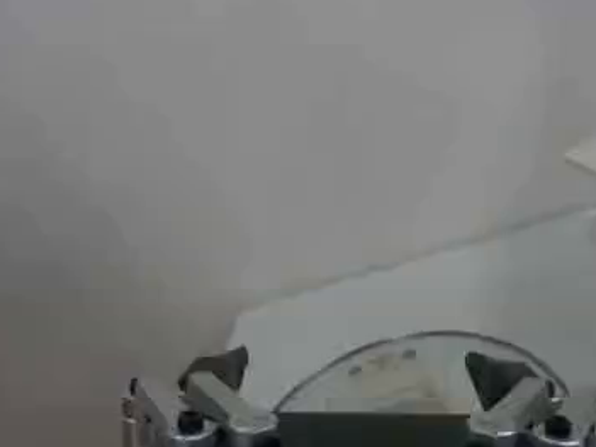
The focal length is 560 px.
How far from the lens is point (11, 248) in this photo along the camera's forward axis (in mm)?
803

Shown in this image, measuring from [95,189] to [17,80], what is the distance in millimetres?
158

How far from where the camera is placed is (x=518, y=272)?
0.60 m

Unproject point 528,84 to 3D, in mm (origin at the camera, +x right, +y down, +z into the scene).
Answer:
(261, -157, 615)

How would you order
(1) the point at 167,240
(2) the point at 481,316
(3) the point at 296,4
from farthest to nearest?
(1) the point at 167,240, (3) the point at 296,4, (2) the point at 481,316

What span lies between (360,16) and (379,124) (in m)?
0.12

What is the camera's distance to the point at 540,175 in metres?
0.66

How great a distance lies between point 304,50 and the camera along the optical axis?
0.64 meters

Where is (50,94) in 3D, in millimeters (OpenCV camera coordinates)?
(-301, -158, 699)

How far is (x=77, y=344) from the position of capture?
86.4cm

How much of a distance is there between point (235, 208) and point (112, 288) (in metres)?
0.23

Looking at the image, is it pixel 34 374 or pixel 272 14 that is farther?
pixel 34 374

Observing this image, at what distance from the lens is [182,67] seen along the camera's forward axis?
66.4cm

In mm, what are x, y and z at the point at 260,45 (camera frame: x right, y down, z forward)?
(-41, -203, 640)

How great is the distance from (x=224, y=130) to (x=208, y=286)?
0.743 ft

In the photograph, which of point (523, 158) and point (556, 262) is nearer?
point (556, 262)

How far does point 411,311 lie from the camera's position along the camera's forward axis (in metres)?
0.62

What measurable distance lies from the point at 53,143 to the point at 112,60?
140 millimetres

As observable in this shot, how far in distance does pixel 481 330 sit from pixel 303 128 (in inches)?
12.19

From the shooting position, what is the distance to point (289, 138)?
2.238 feet

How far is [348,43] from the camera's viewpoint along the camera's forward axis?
2.052ft

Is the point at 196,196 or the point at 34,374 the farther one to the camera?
the point at 34,374

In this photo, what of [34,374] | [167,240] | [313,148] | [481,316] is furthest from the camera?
[34,374]
